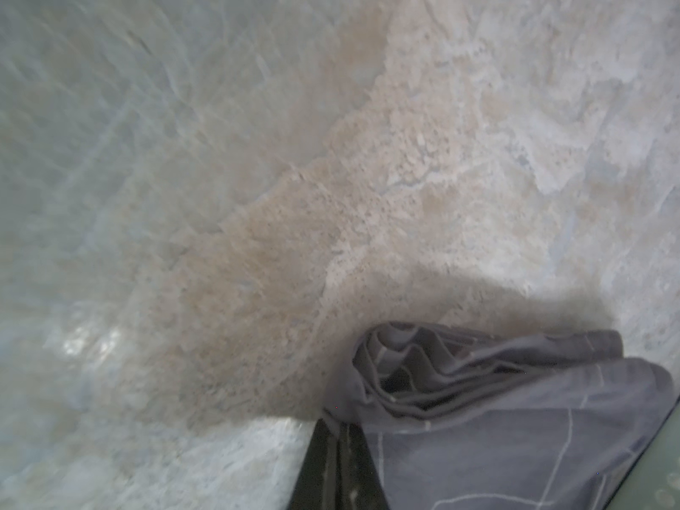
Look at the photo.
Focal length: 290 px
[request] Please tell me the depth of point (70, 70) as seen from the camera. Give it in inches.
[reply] 2.2 in.
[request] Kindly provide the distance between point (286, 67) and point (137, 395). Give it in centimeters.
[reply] 8.5 cm.
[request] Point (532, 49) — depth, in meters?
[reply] 0.088 m.
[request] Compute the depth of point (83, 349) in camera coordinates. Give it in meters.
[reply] 0.068 m.
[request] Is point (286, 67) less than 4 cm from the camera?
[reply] No.
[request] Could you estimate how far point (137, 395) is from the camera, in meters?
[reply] 0.074 m.
